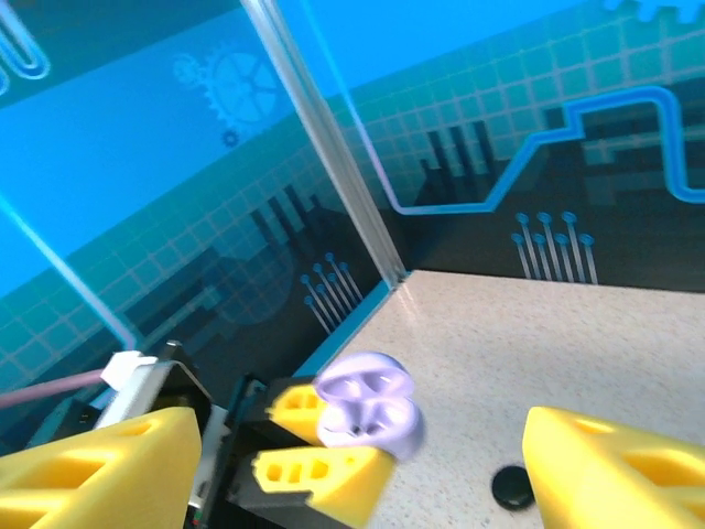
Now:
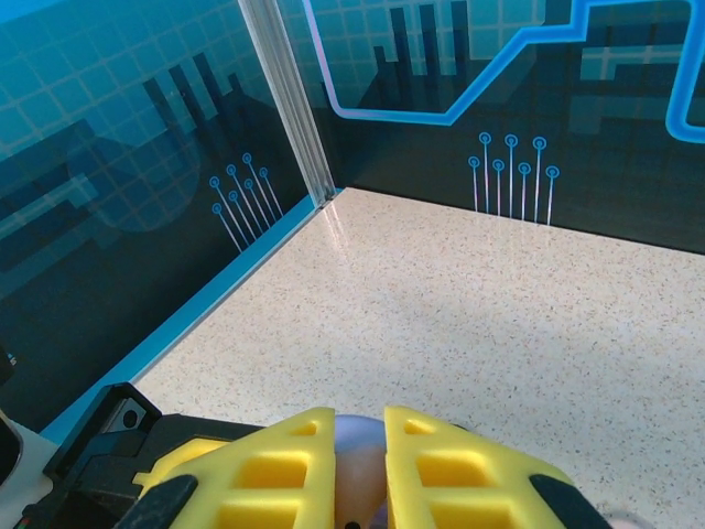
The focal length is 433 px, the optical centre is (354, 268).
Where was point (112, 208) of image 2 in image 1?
[232, 308]
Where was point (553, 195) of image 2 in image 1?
[593, 258]
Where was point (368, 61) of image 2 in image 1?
[417, 170]
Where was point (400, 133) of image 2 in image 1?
[452, 222]
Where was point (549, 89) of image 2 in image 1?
[564, 175]
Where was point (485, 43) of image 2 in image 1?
[505, 147]
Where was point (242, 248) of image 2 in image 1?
[331, 331]
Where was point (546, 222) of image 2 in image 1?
[593, 282]
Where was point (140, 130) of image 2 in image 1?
[249, 247]
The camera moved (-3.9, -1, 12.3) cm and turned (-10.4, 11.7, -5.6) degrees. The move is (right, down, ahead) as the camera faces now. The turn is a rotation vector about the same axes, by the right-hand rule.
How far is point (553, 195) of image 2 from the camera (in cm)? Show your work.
Same point in image 1: (593, 258)
Lens distortion: small
Without the rotation = (593, 258) rotated by (10.4, -11.7, 5.6) degrees = (494, 200)
Shift in x = 494 − 553 = -59 px
Pixels from centre = 494 − 354 = 140 px
Depth = (focal length × move right − pixels from centre × move ahead) / shift = (433 × (-3.9) − 140 × 12.3) / (-59) = (-1688.7 − 1722) / (-59) = -3410.7 / (-59) = 57.8 cm
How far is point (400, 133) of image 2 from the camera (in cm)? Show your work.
Same point in image 1: (452, 222)
Lens distortion: small
Without the rotation = (452, 222) rotated by (10.4, -11.7, 5.6) degrees = (372, 148)
Shift in x = 372 − 400 = -28 px
Pixels from centre = 372 − 354 = 18 px
Depth = (focal length × move right − pixels from centre × move ahead) / shift = (433 × (-3.9) − 18 × 12.3) / (-28) = (-1688.7 − 221.4) / (-28) = -1910.1 / (-28) = 68.2 cm
